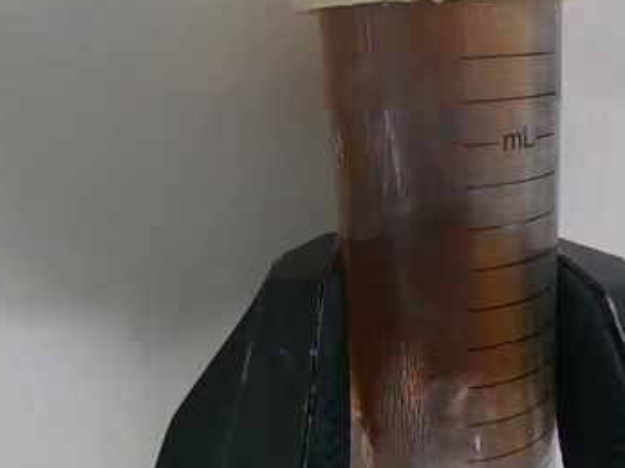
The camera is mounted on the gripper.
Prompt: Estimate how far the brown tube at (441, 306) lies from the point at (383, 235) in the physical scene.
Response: Estimated: 1.0 centimetres.

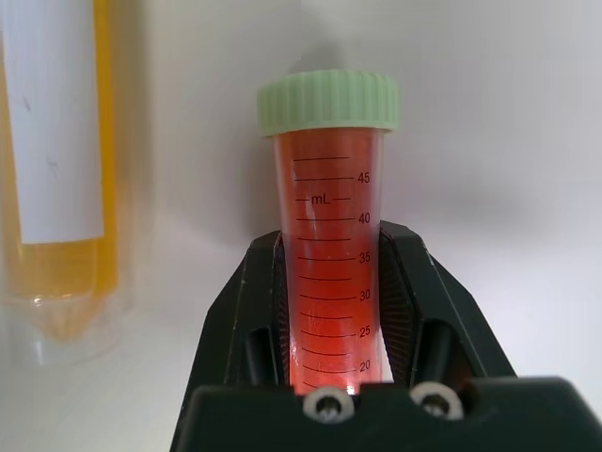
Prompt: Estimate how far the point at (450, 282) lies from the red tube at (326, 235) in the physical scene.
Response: Estimated: 2.7 centimetres.

